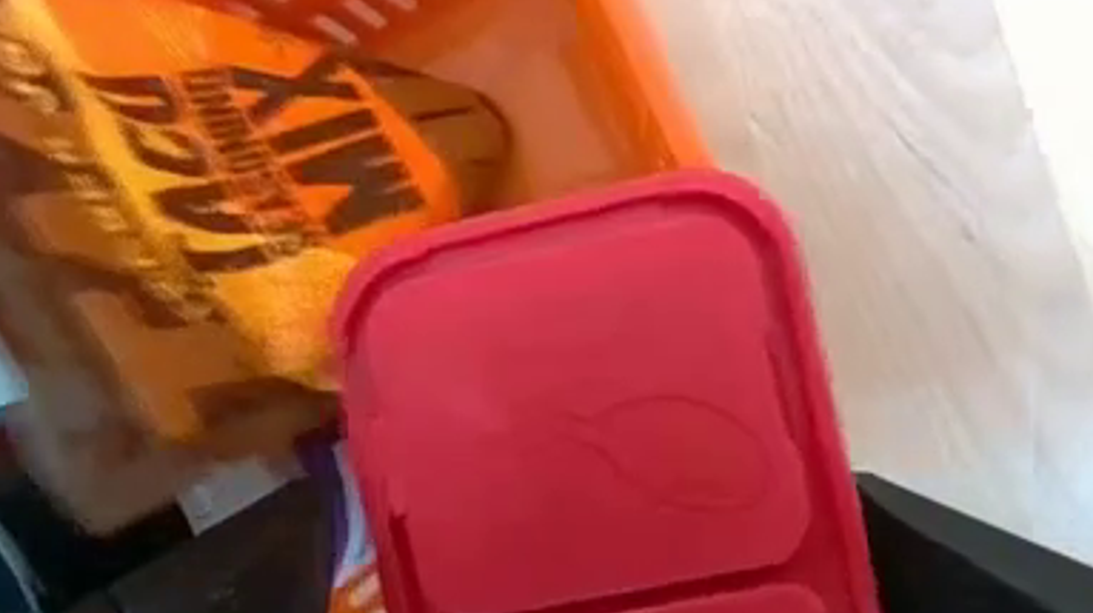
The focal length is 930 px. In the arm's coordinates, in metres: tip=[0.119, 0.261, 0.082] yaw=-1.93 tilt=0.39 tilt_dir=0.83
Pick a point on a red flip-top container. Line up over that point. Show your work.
Red flip-top container: pixel (595, 431)
Spot straight below the gripper: (578, 508)
Offset right in the picture ≈ 0.009 m
Offset up in the picture ≈ 0.018 m
Picture right, in the arm's axes = (cos(yaw), sin(yaw)) = (cos(-1.93), sin(-1.93)) = (-0.352, -0.936)
Picture up, in the arm's axes = (-sin(yaw), cos(yaw)) = (0.936, -0.352)
Move = offset right * picture right + offset up * picture up = 0.009 * (-0.352, -0.936) + 0.018 * (0.936, -0.352) = (0.014, -0.015) m
Target = tip + move = (0.119, 0.261) + (0.014, -0.015) = (0.133, 0.246) m
Distance to move = sqrt(0.014^2 + (-0.015)^2) = 0.021 m
Already lined up (within 0.02 m)? 0.021 >= 0.02, so no
